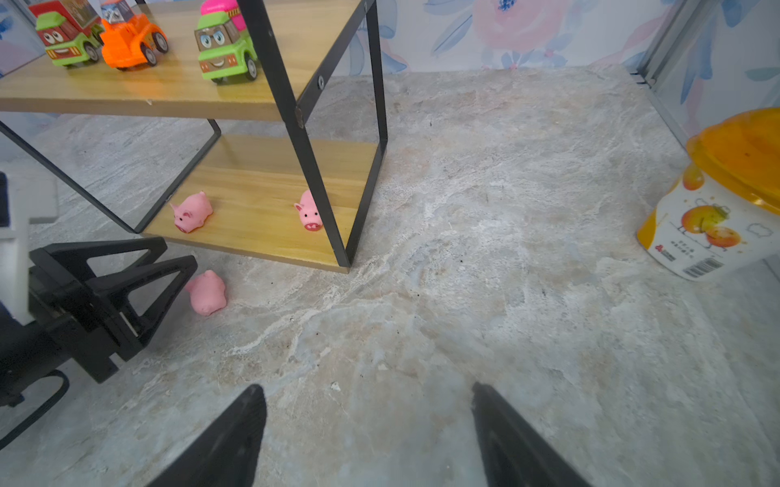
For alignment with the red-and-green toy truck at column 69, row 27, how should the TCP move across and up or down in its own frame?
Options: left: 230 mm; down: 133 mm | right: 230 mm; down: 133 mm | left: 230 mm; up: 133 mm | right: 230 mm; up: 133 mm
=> left: 230 mm; up: 133 mm
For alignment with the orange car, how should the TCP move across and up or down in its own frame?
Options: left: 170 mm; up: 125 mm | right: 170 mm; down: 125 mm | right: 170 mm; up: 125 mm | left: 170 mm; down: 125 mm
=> left: 170 mm; up: 125 mm
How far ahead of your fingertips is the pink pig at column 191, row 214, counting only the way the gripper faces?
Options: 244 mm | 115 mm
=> 244 mm
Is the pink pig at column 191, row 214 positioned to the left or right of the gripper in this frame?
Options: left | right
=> left
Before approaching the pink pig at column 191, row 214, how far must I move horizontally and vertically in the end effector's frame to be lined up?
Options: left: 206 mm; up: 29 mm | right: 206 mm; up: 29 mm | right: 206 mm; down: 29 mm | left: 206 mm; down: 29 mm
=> left: 206 mm; down: 29 mm
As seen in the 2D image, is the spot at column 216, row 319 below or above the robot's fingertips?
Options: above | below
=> above
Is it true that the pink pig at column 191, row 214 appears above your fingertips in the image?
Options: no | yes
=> yes
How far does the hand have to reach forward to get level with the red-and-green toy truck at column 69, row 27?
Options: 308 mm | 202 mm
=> 202 mm
